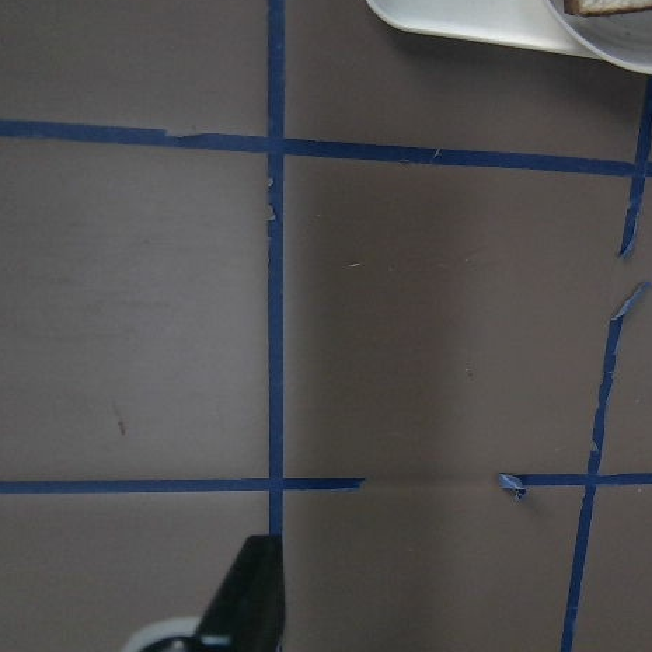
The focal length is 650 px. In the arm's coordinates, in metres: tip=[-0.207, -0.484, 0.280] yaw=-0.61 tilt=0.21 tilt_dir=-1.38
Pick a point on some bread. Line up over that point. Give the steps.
Bread: pixel (591, 3)
Spot straight below the gripper: (379, 296)
Error right in the picture: about 0.124 m
Error up in the picture: about 0.173 m
Picture right, in the arm's axes = (cos(yaw), sin(yaw)) = (cos(-0.61), sin(-0.61)) = (0.820, -0.573)
Picture up, in the arm's axes = (-sin(yaw), cos(yaw)) = (0.573, 0.820)
Move = error right * picture right + error up * picture up = 0.124 * (0.820, -0.573) + 0.173 * (0.573, 0.820) = (0.201, 0.071) m
Goal = tip + move = (-0.207, -0.484) + (0.201, 0.071) = (-0.006, -0.413) m
Distance to move = sqrt(0.201^2 + 0.071^2) = 0.213 m
Lined up to begin with (within 0.02 m)? 0.213 >= 0.02, so no
